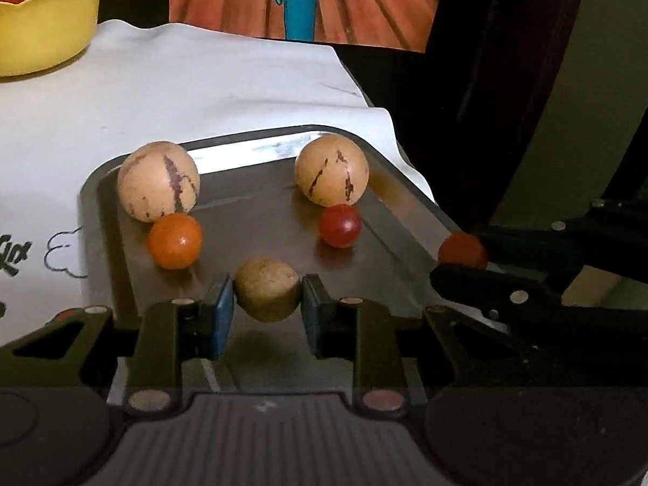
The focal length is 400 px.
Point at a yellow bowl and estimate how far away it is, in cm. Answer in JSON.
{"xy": [4, 39], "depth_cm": 31.6}
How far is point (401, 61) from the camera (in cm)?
88.0
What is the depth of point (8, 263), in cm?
18.9
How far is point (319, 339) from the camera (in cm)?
10.8
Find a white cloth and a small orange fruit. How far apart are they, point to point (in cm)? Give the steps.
White cloth: at (175, 83), depth ≈ 38.8 cm
Small orange fruit: at (175, 241), depth ≈ 19.0 cm
Gap in the image plane ≈ 14.1 cm
Depth gap = 38.8 - 19.0 = 19.8 cm
Distance = √(gap in the image plane² + depth gap²) = √(14.1² + 19.8²) = 24.3 cm
